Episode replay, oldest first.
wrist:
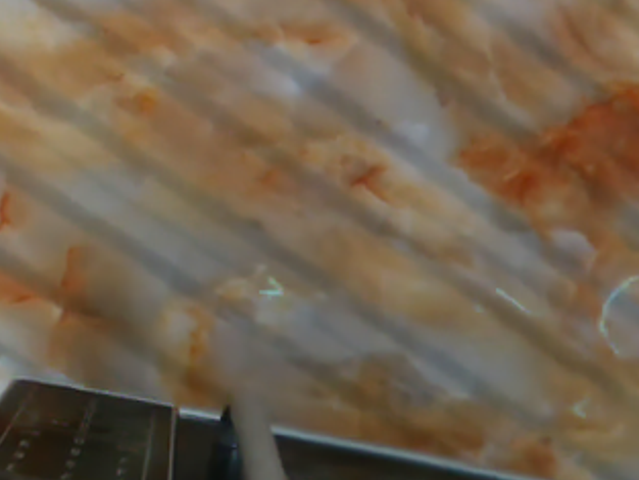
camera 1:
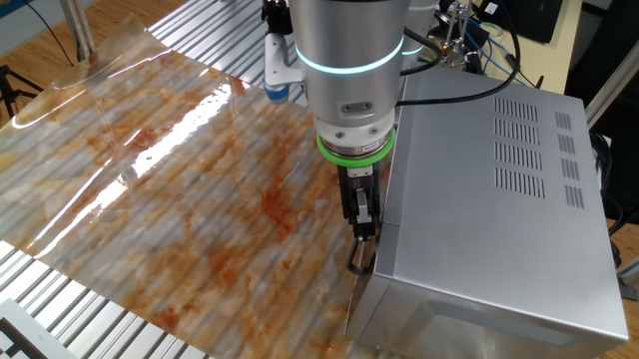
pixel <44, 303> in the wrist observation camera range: 461 mm
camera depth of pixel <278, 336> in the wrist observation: 480 mm
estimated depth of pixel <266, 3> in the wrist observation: 460 mm
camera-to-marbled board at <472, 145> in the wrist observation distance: 483 mm
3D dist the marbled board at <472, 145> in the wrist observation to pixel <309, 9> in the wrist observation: 109 mm
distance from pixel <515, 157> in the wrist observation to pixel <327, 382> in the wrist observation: 153 mm
